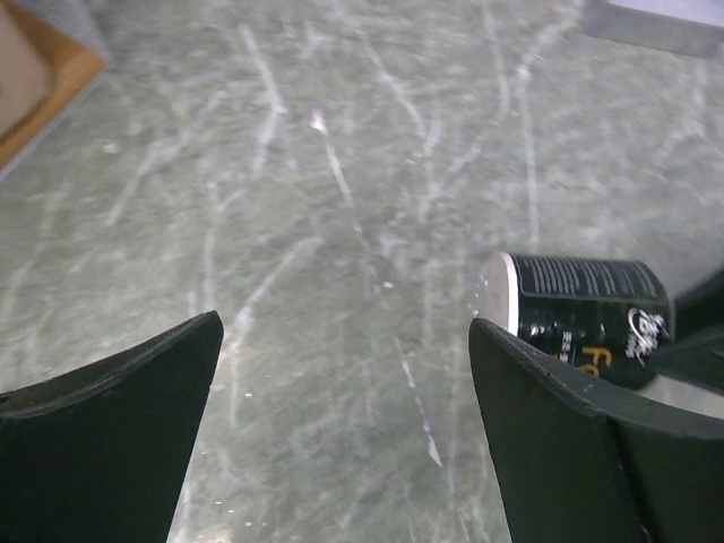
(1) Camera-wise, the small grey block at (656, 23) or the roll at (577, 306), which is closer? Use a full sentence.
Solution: Of the small grey block at (656, 23) and the roll at (577, 306), nearest the camera position is the roll.
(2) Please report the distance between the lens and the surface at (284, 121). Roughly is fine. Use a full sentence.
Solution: The photo places the surface at (284, 121) at a depth of 40 cm.
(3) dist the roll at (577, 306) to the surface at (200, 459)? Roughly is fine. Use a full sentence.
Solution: As the crow flies, the roll at (577, 306) to the surface at (200, 459) is 28 cm.
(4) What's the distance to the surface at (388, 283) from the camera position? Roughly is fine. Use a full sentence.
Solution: Along the camera's viewing axis, the surface at (388, 283) is 38 cm out.
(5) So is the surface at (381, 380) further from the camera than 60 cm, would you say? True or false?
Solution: false
